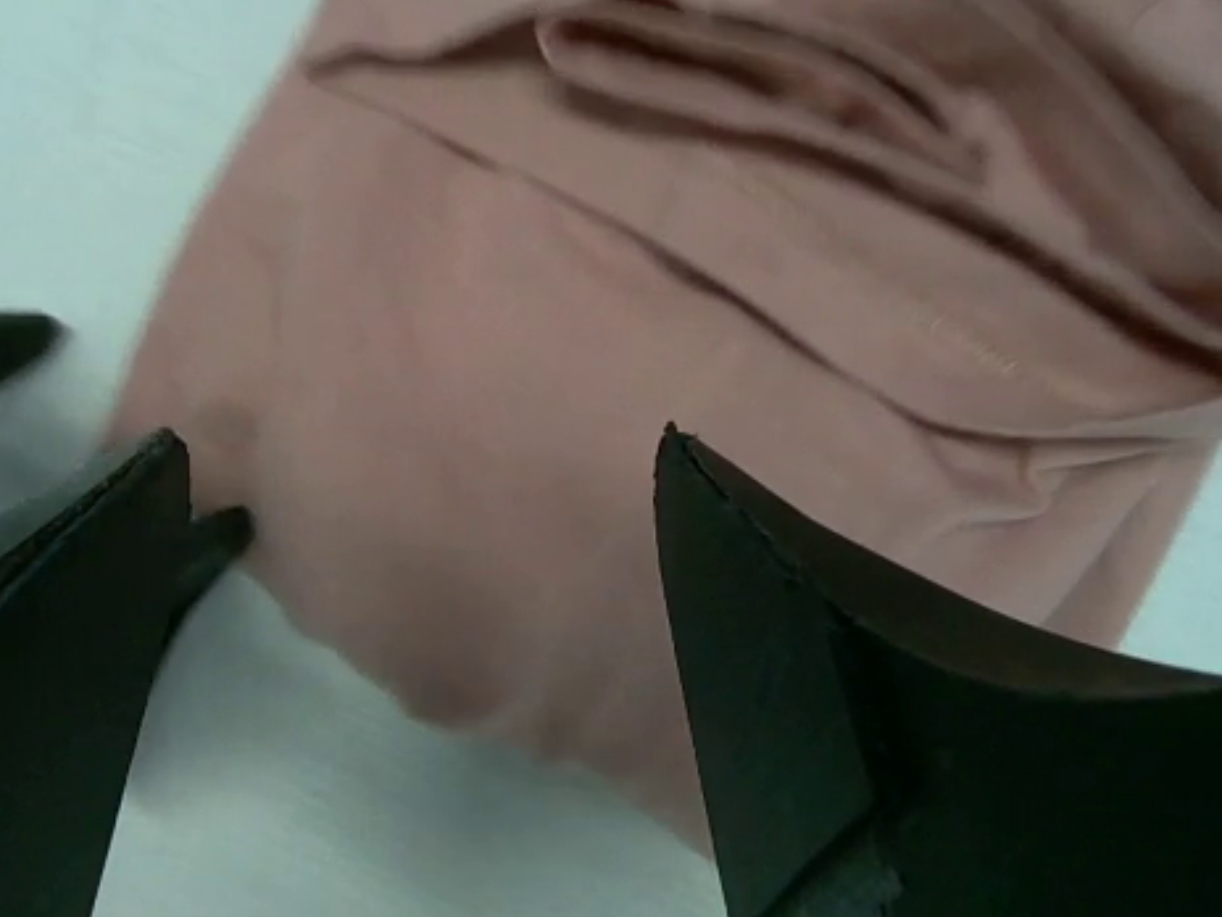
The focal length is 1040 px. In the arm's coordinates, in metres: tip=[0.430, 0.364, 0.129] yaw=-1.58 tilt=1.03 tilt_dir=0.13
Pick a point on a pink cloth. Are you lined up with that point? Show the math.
Pink cloth: pixel (794, 77)
Where the gripper would land if lowered vertically: (539, 464)
Offset right in the image ~ 0.062 m
Offset up in the image ~ 0.089 m
Image right, in the arm's axes = (cos(yaw), sin(yaw)) = (cos(-1.58), sin(-1.58)) = (-0.009, -1.000)
Image up, in the arm's axes = (-sin(yaw), cos(yaw)) = (1.000, -0.009)
Move = offset right * image right + offset up * image up = 0.062 * (-0.009, -1.000) + 0.089 * (1.000, -0.009) = (0.088, -0.063) m
Target = tip + move = (0.430, 0.364) + (0.088, -0.063) = (0.518, 0.301) m
Length of the move = sqrt(0.088**2 + (-0.063)**2) = 0.108 m
Lined up (within 0.02 m)? 0.108 >= 0.02, so no
